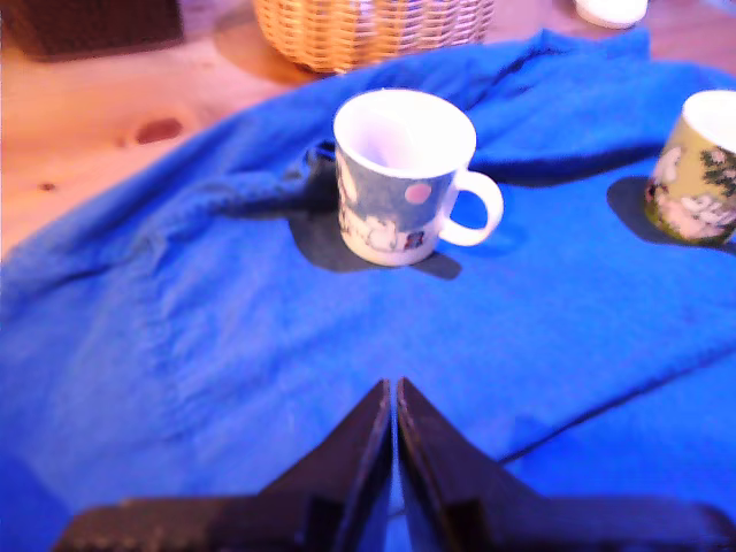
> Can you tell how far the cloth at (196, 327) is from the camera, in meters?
Approximately 0.291 m.
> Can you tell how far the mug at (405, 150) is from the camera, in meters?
Approximately 0.335 m.
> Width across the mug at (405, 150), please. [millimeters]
Just about 75 mm.
